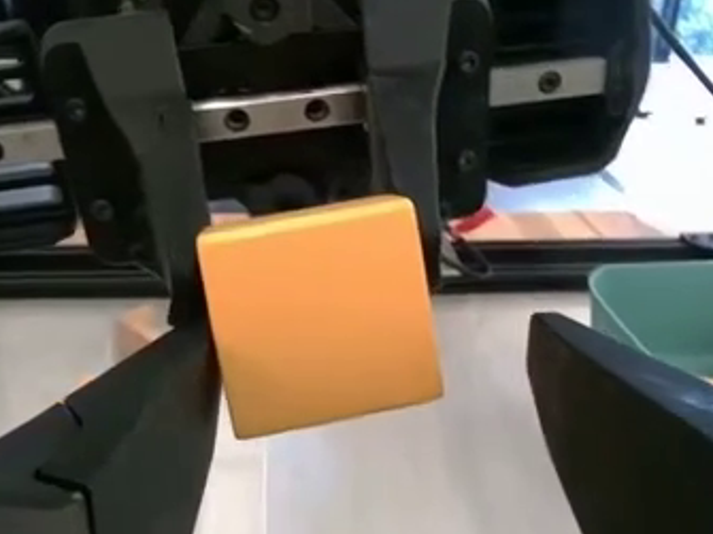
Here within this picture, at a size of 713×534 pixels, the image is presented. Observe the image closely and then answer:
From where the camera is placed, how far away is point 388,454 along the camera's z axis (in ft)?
1.43

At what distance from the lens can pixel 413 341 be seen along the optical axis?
0.313 ft

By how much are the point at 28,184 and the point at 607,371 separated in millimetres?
150

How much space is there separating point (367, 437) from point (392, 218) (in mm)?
374

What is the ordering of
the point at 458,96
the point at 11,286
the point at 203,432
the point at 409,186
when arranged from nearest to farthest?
the point at 203,432 → the point at 409,186 → the point at 458,96 → the point at 11,286

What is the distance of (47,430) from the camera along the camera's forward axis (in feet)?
0.21

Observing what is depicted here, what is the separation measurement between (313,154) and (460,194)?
0.126 ft

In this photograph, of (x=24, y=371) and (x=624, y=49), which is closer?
(x=624, y=49)

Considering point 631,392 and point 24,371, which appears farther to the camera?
point 24,371

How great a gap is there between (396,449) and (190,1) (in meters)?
0.34

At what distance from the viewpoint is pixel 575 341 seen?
0.10 metres

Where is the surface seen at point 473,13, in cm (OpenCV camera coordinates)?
(2.5, -5.6, 15.0)

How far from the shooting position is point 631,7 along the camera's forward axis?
0.17m

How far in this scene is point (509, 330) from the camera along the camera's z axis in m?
0.56

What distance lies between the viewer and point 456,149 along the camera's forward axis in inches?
6.53

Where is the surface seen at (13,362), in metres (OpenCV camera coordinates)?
(-0.254, 0.071, 0.503)

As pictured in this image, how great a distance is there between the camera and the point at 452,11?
14.8 centimetres

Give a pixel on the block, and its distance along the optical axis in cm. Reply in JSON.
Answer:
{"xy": [320, 311], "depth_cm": 9.3}
